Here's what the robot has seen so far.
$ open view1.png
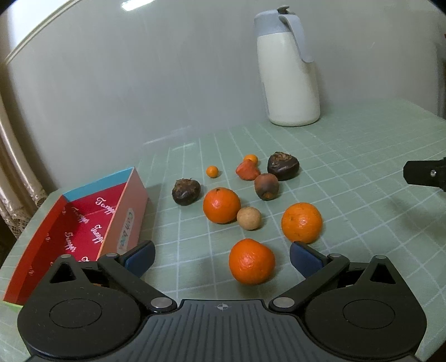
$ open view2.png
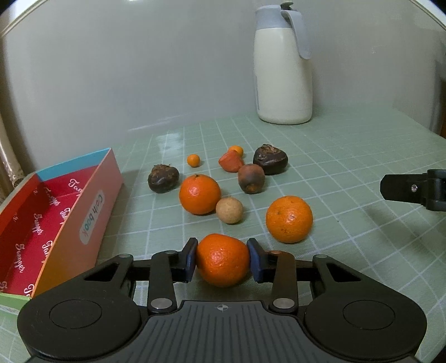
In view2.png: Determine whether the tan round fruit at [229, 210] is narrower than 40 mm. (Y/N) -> Y.
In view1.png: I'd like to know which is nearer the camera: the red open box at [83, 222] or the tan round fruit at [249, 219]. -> Closer: the tan round fruit
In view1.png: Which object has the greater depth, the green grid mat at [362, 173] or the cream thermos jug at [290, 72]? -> Probably the cream thermos jug.
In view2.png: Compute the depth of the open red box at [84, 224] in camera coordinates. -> Looks like 161 mm.
